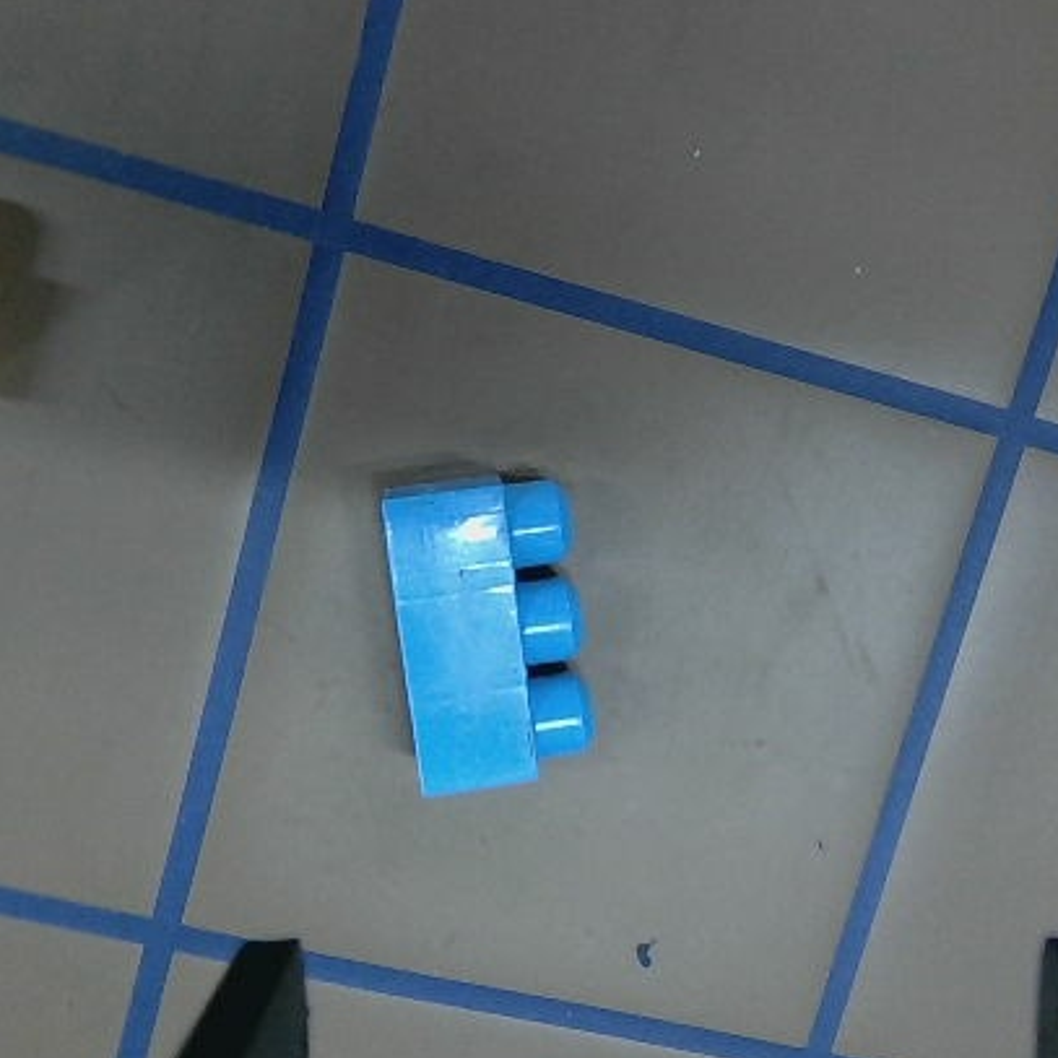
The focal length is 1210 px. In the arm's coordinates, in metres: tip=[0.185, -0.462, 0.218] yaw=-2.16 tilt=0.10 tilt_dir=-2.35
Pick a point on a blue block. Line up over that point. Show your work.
Blue block: pixel (479, 619)
Where the gripper would land: (564, 623)
Error right in the picture ≈ -0.027 m
Error up in the picture ≈ 0.003 m
Picture right, in the arm's axes = (cos(yaw), sin(yaw)) = (cos(-2.16), sin(-2.16)) = (-0.556, -0.831)
Picture up, in the arm's axes = (-sin(yaw), cos(yaw)) = (0.831, -0.556)
Move = error right × picture right + error up × picture up = -0.027 × (-0.556, -0.831) + 0.003 × (0.831, -0.556) = (0.018, 0.021) m
Goal = tip + move = (0.185, -0.462) + (0.018, 0.021) = (0.203, -0.441) m
Distance to move = √(0.018² + 0.021²) = 0.028 m
Lined up before the move (within 0.02 m)? 0.028 ≥ 0.02, so no
